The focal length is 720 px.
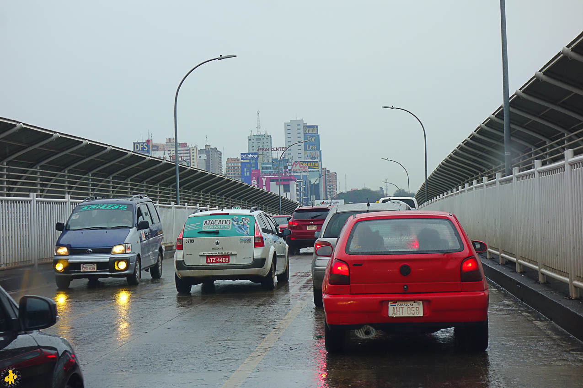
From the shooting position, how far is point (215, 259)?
1355cm

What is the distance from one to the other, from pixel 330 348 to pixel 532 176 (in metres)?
5.97

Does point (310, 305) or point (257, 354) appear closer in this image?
point (257, 354)

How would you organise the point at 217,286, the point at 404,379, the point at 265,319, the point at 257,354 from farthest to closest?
the point at 217,286
the point at 265,319
the point at 257,354
the point at 404,379

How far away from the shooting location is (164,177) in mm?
37062

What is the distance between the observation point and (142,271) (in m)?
21.5

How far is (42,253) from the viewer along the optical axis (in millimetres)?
18906

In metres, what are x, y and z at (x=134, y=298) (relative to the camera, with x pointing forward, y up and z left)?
(13.56, -1.98, 2.97)

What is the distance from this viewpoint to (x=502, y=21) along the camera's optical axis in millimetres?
19250

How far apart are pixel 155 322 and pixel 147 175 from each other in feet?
80.8

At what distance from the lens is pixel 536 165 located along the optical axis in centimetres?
1121

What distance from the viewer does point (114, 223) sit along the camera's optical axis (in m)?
16.6

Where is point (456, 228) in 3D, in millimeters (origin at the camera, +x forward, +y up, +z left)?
(7324, -353, -1681)

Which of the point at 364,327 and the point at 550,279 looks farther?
the point at 550,279

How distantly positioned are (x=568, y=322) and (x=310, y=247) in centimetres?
2342

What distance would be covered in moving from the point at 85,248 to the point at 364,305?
10.1 meters

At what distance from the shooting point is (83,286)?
16672 millimetres

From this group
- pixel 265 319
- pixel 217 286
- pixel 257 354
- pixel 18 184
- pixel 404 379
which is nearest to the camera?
pixel 404 379

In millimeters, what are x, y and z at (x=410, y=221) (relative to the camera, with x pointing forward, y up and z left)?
(7422, -286, -1235)

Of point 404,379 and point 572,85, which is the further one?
point 572,85

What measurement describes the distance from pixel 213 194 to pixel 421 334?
41.8 metres

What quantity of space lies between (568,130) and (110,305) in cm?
1515

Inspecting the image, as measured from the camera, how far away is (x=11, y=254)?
17.3 meters
